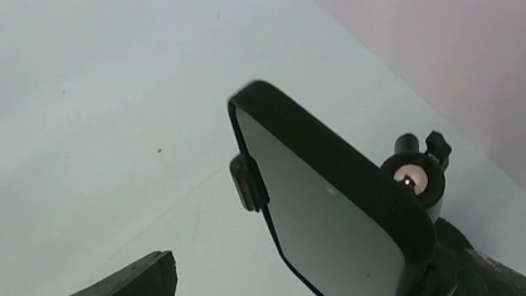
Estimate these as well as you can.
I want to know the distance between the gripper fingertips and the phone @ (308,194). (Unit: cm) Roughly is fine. 2 cm
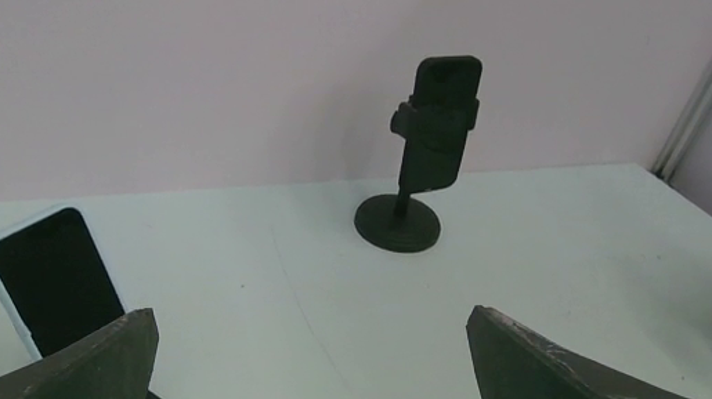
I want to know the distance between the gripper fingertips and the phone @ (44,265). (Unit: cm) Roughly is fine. 28 cm
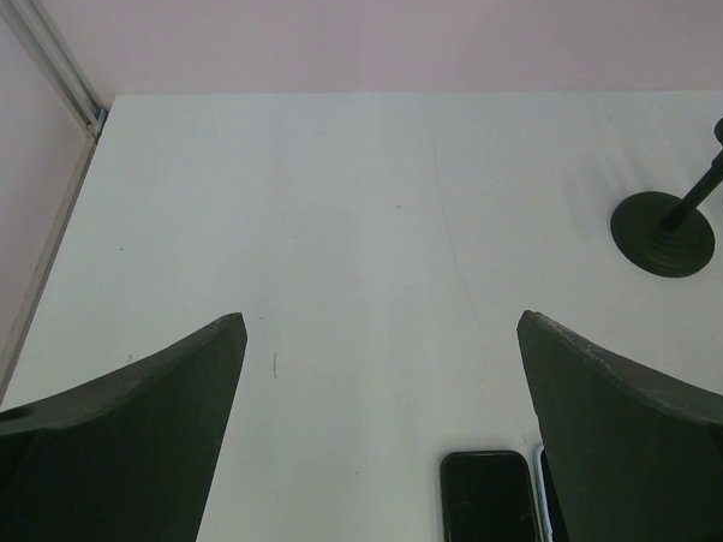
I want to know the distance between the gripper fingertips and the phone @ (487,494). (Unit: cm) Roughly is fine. 31 cm
